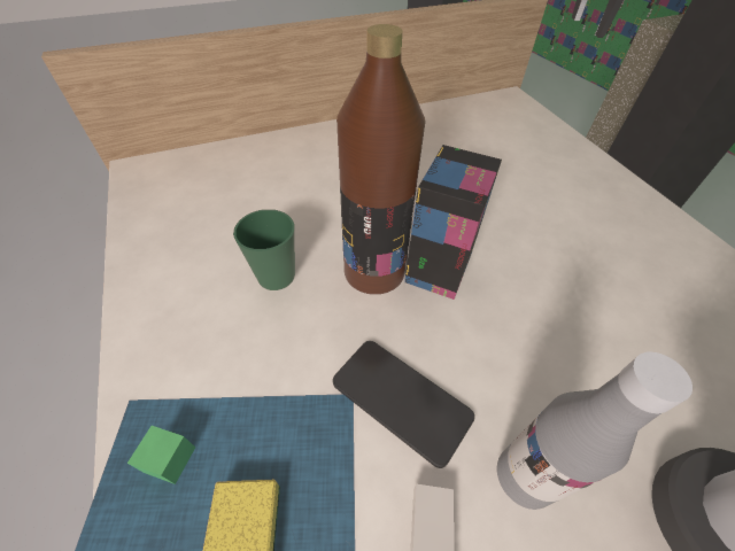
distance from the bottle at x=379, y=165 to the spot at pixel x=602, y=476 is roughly 31.0 cm
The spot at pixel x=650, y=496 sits 38.6 cm from the camera.
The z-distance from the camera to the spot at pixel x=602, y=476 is 27.7 cm.
